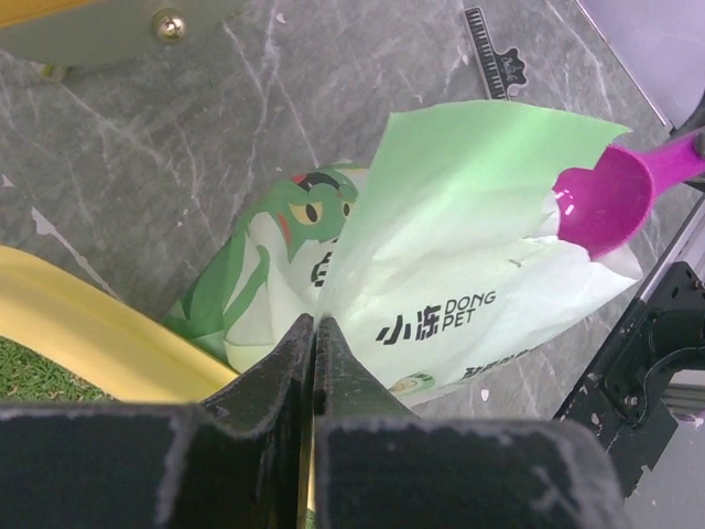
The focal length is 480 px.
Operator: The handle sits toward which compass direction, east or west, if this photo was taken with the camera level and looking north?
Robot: east
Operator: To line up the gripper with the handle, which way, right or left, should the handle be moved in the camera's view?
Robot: left
